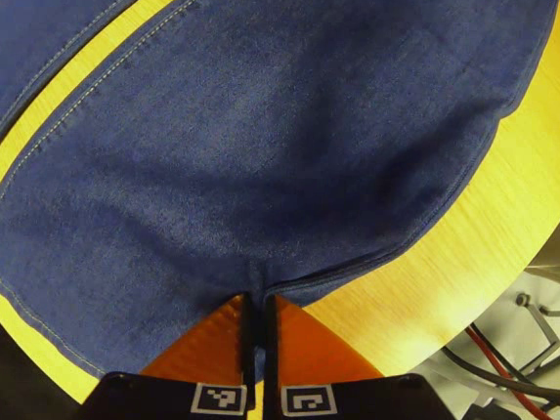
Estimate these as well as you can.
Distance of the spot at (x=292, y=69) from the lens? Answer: 5.1 in or so.
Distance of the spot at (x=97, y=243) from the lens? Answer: 5.4 in or so.
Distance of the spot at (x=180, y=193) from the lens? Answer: 5.3 in or so.
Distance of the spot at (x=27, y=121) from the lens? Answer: 5.5 in or so.
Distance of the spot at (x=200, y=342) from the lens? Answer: 3.8 in or so.
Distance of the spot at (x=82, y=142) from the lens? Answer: 5.3 in or so.
